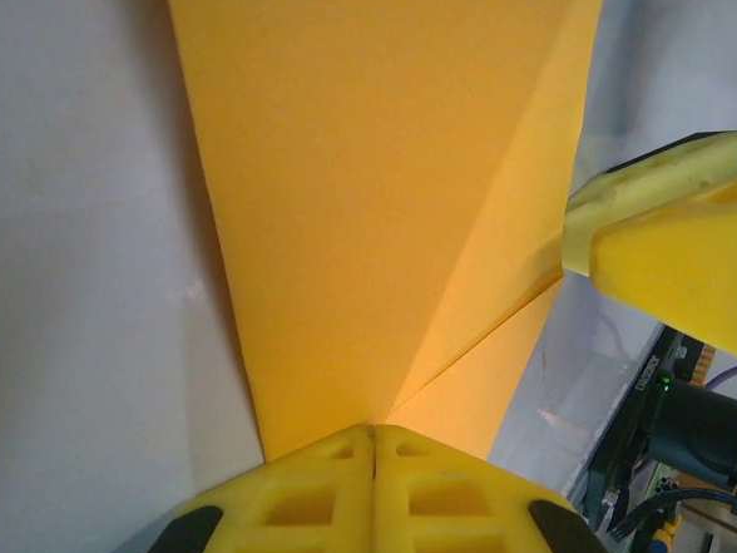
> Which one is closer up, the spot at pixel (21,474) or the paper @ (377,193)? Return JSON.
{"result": "spot at pixel (21,474)"}
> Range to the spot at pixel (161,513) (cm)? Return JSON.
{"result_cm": 6.3}
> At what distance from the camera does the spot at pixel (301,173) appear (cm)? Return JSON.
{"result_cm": 6.1}
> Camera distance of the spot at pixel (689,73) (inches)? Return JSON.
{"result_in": 8.7}
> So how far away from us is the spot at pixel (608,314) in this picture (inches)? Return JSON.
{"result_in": 8.8}
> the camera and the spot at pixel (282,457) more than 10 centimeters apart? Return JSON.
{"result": false}
